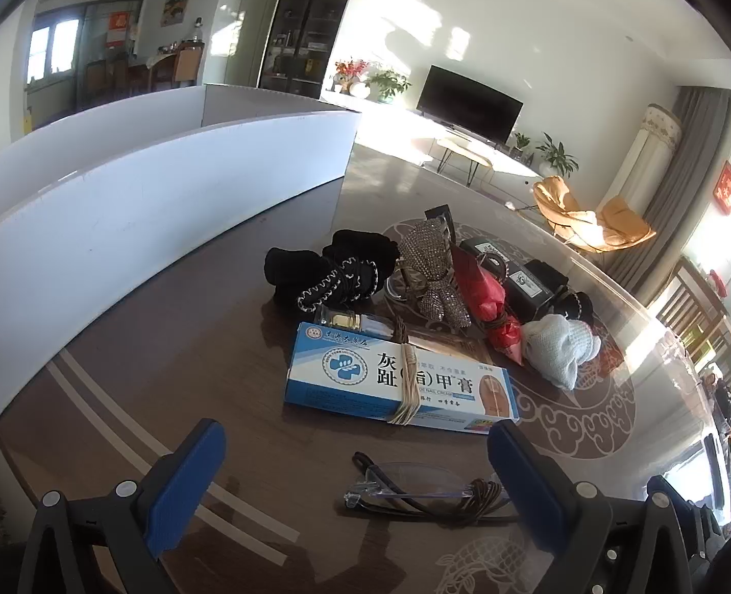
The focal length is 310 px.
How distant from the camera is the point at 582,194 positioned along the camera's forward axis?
2.388 metres

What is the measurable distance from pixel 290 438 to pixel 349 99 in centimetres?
326.8

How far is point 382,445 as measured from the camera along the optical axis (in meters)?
0.147

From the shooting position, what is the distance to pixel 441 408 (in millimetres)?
145

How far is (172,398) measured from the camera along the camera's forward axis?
14.0 centimetres

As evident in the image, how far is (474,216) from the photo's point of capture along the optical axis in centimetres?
43.0

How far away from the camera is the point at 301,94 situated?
282.1 centimetres

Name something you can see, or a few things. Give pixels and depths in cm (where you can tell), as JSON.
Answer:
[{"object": "rhinestone bear", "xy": [429, 274], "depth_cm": 22.0}, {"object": "brown cord", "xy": [483, 498]}, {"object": "black box", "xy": [531, 279], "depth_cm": 28.6}, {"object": "red packet", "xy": [485, 289], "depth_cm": 20.0}, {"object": "white knitted glove", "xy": [561, 351], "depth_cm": 20.7}]

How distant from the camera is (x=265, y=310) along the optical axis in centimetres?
20.5

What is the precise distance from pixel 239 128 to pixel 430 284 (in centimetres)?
18.8

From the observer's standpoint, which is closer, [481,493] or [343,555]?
[343,555]

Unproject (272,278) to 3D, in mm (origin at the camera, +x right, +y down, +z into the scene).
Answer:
(-61, -13, 202)

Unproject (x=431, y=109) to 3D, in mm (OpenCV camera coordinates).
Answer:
(640, -1817, 2578)

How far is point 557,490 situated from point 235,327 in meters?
0.189

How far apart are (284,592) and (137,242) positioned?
8.70 inches

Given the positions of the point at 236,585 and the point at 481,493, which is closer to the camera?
the point at 236,585

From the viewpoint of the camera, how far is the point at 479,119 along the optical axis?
97.51 inches

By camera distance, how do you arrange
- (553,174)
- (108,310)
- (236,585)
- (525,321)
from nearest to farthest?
(236,585) → (108,310) → (525,321) → (553,174)
